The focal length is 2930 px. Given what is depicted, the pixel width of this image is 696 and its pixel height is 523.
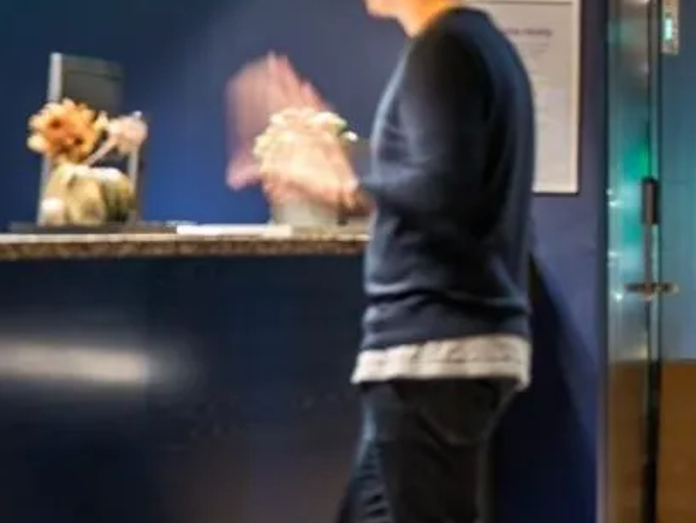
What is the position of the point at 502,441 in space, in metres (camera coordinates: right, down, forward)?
(0.38, 0.44, 7.17)

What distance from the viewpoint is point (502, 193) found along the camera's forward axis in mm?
5051

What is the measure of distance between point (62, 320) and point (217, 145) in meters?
2.53

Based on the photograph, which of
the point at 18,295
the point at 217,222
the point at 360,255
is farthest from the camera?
the point at 217,222

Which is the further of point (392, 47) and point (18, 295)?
point (392, 47)

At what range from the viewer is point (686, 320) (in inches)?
347

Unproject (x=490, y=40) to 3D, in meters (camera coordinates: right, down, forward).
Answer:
(0.25, -0.38, 5.07)

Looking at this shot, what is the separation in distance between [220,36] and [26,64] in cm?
53

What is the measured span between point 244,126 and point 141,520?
2.21 metres

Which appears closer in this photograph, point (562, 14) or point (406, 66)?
point (406, 66)

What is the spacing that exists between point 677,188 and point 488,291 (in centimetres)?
367

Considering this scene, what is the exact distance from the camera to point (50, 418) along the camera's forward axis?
4.74m

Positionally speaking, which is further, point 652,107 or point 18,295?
point 652,107

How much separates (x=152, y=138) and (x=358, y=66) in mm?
575

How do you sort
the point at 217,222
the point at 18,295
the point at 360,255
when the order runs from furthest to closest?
the point at 217,222 → the point at 360,255 → the point at 18,295

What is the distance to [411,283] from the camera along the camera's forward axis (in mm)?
5029

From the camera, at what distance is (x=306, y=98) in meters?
7.13

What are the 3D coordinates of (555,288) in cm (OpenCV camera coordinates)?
(51, 7, 713)

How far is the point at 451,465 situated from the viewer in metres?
5.03

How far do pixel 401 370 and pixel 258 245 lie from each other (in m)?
0.81

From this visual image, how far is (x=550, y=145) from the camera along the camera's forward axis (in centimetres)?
708

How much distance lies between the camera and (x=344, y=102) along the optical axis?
7.17 metres

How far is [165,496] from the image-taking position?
5.29 meters
